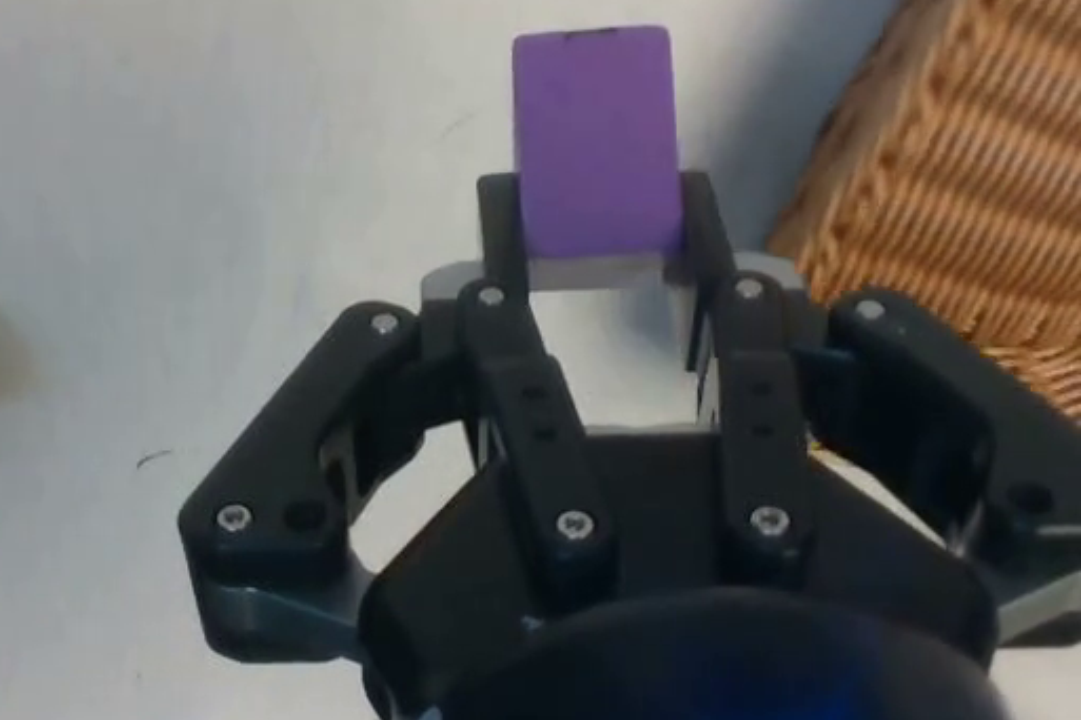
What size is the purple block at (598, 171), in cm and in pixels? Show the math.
True size ≈ 3.6 cm
Endpoints: (589, 32), (604, 255)
Size in pixels = sqrt((604 - 589)^2 + (255 - 32)^2) = 224 px
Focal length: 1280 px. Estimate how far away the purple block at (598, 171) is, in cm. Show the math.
Distance from the camera = focal length * true size / size in pixels = 1280 * 3.6 / 224 = 20.6 cm
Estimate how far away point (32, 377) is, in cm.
46.0
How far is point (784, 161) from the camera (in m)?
0.424
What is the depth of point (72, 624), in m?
0.540
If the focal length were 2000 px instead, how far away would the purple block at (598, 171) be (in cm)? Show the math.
Distance from the camera = focal length * true size / size in pixels = 2000 * 3.6 / 224 = 32.1 cm
